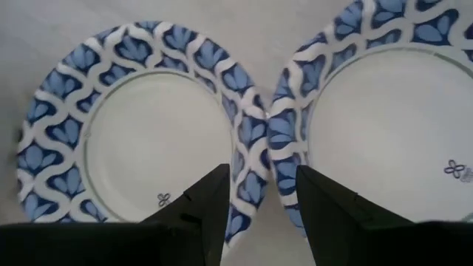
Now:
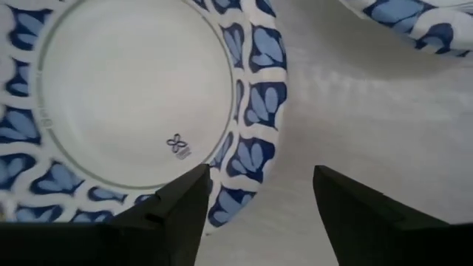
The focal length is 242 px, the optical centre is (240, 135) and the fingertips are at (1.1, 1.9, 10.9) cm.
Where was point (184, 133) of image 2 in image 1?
[172, 198]
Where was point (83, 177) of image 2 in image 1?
[86, 188]
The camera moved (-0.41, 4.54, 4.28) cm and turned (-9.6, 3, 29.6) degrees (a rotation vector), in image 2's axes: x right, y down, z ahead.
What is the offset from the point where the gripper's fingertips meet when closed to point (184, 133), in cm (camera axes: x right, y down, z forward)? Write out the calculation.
In image 1: (172, 198)
Lens distortion: small
With the camera's turn undone = (172, 198) rotated by (9.6, -3, -29.6) degrees = (191, 186)
Parallax in y = 186 - 133 = 53 px
Pixels from centre = 186 - 135 = 51 px
Depth = (focal length × move down - pixels from centre × move ahead) / parallax = (242 × 4.54 - 51 × 4.28) / 53 = (1098.68 - 218.28) / 53 = 880.4 / 53 = 16.6 cm
Right of the camera = (x - centre x) × depth / focal length = (184 - 240) × 16.6 / 242 = -3.8 cm
Down from the camera = (y - centre y) × depth / focal length = (133 - 135) × 16.6 / 242 = -0.1 cm
Offset = (right, down, depth) - fingertips = (-3.8, -0.1, 16.6) - (1.1, 1.9, 10.9) = (-4.9, -2.0, 5.7) cm
Between the fingers? no
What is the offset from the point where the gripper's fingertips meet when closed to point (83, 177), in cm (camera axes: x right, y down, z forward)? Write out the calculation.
In image 1: (86, 188)
Lens distortion: small
With the camera's turn undone = (86, 188) rotated by (9.6, -3, -29.6) degrees = (112, 220)
Parallax in y = 220 - 177 = 43 px
Pixels from centre = 220 - 135 = 85 px
Depth = (focal length × move down - pixels from centre × move ahead) / parallax = (242 × 4.54 - 85 × 4.28) / 43 = (1098.68 - 363.8) / 43 = 734.88 / 43 = 17.1 cm
Right of the camera ≈ -11.3 cm
Down from the camera ≈ 3.0 cm
Offset = (right, down, depth) - fingertips = (-11.3, 3.0, 17.1) - (1.1, 1.9, 10.9) = (-12.4, 1.1, 6.2) cm
Between the fingers? no
